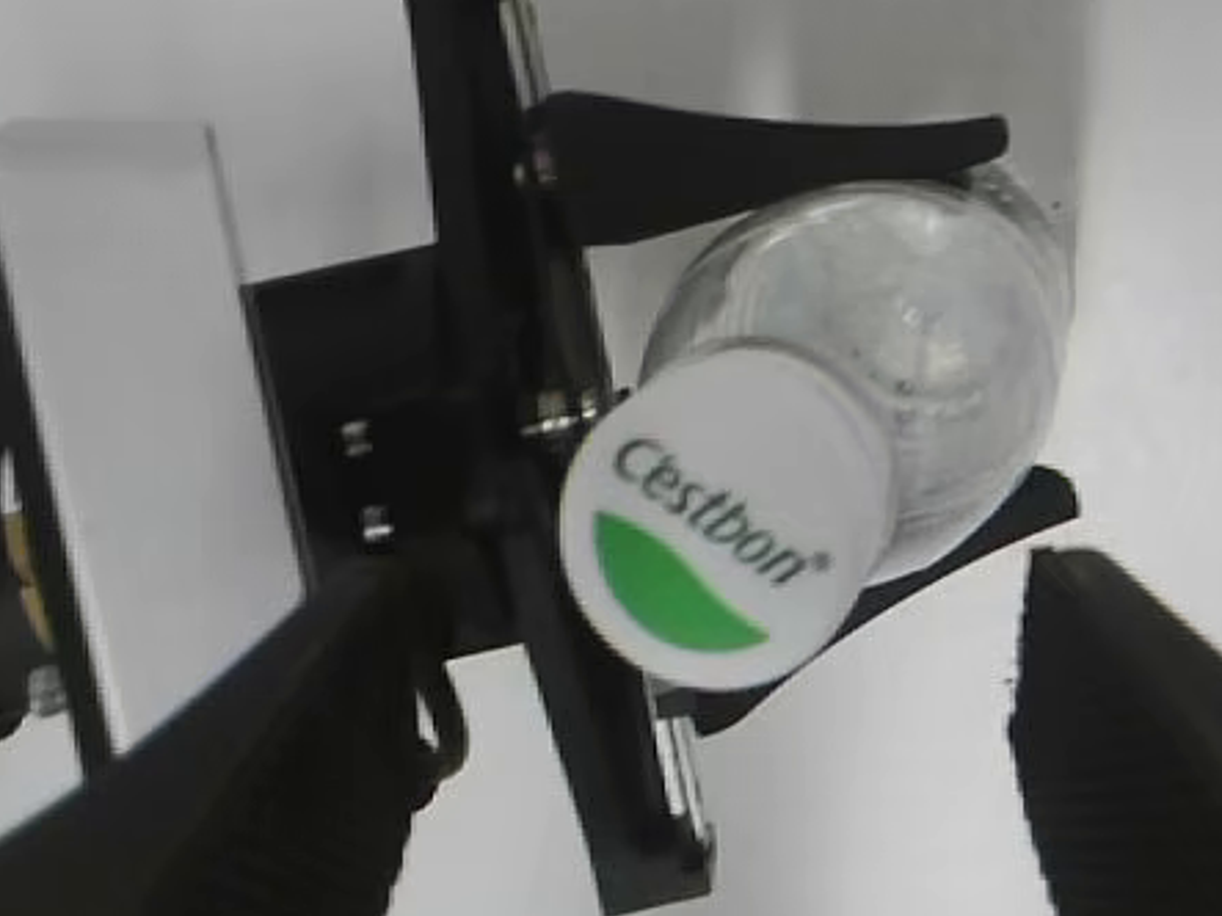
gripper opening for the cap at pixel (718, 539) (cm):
3.6
